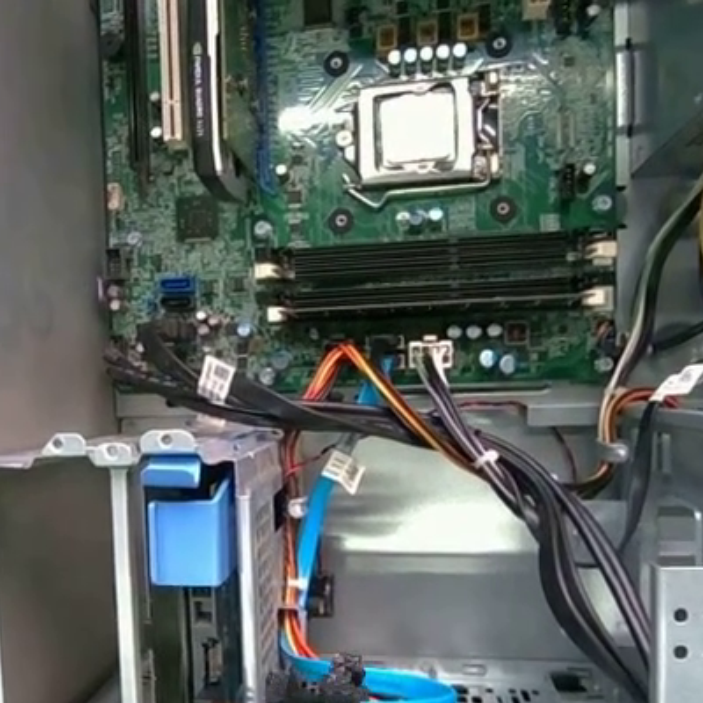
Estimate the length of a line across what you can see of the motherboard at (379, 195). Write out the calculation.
Actual size ≈ 24.3 cm
Edges: (106, 195), (617, 195)
Apparent size = 617 − 106 = 511 px
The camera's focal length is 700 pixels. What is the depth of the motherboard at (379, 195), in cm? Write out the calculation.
Depth = focal length × actual size / apparent size = 700 × 24.3 / 511 = 33.3 cm
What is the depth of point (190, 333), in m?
0.339
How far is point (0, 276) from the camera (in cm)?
26.2
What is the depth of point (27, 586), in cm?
27.6
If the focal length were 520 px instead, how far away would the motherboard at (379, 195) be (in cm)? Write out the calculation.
Depth = focal length × actual size / apparent size = 520 × 24.3 / 511 = 24.7 cm
